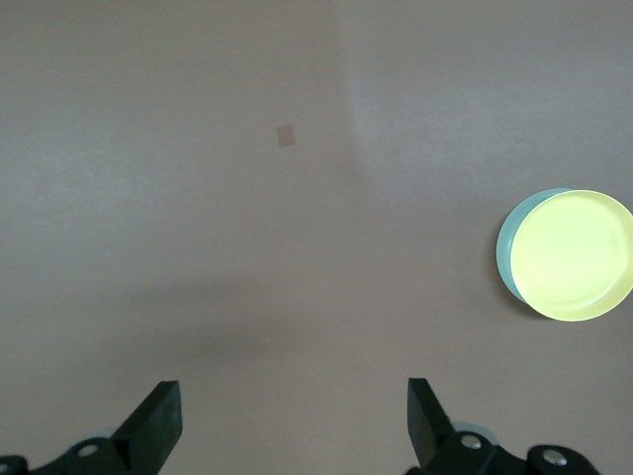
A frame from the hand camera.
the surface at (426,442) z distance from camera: 12.1cm.
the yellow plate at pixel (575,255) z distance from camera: 54.8cm.
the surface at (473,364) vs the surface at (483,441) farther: The surface at (473,364).
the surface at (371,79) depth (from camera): 53.6cm.
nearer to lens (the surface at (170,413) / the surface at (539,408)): The surface at (170,413).
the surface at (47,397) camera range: 59.6cm.
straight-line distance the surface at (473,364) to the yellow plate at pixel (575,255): 21.7cm.
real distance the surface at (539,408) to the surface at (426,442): 58.7cm.
